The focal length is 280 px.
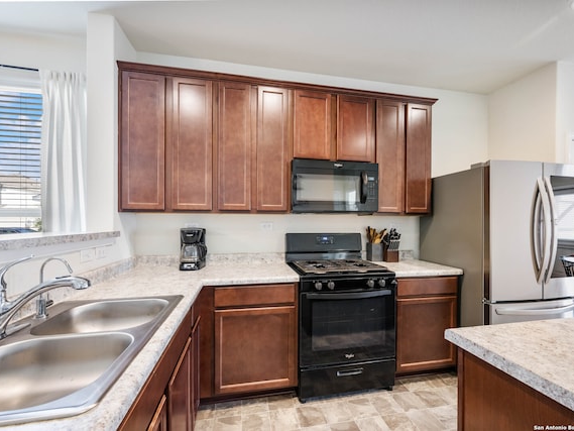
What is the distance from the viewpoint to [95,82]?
6.80 ft

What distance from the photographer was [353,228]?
288 cm

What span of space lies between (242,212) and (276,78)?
138 centimetres

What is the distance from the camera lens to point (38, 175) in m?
2.40

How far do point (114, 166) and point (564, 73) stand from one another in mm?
3956

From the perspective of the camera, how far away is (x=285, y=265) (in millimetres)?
2477

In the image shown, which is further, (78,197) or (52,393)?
(78,197)

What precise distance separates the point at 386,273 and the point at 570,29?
2.31 meters

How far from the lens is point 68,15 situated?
2.08m

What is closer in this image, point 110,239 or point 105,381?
point 105,381

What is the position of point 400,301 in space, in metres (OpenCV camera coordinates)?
(0.92, 0.69, 2.25)

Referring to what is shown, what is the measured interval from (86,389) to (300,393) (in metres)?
1.71

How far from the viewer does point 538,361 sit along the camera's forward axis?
2.45ft

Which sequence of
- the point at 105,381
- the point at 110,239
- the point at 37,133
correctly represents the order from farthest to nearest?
the point at 37,133 → the point at 110,239 → the point at 105,381

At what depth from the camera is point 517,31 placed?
2083 millimetres

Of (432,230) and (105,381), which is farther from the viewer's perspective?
(432,230)

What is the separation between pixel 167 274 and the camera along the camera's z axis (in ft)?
6.95

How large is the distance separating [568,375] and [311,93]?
2334mm

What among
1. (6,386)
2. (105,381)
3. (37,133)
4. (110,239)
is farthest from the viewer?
(37,133)

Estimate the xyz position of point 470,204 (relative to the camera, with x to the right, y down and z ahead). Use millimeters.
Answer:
(1483, -90, 2227)

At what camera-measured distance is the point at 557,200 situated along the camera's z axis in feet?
6.93

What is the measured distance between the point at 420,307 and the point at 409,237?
0.90m

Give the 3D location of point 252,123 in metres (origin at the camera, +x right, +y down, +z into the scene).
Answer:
(-0.28, -0.76, 2.35)
